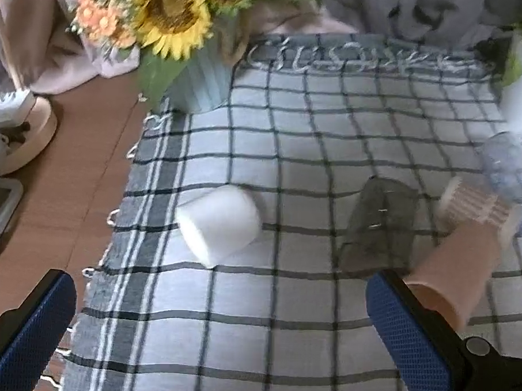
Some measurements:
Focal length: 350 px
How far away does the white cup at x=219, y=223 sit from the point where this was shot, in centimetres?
32.5 centimetres.
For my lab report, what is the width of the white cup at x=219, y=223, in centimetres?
7.6 centimetres.
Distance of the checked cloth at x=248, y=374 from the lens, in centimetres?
27.5 centimetres.
